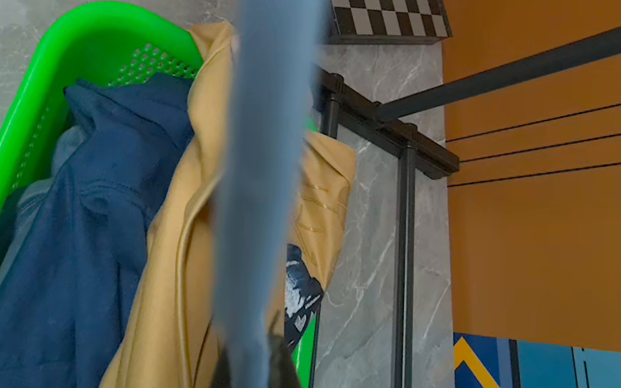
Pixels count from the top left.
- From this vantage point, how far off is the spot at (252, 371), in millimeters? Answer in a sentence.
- From where the picture was taken, the spot at (252, 371) is about 72 mm away.
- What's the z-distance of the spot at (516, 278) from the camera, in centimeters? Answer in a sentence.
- The spot at (516, 278) has a depth from the camera of 69.2 cm.
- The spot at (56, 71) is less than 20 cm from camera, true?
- No.
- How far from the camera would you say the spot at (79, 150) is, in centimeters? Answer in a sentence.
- The spot at (79, 150) is at a depth of 27.1 cm.
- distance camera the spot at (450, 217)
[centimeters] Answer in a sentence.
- Along the camera's viewing axis, the spot at (450, 217) is 77.7 cm out.
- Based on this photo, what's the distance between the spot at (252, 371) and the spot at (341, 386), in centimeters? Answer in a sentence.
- The direct distance between the spot at (252, 371) and the spot at (341, 386) works out to 51.1 cm.
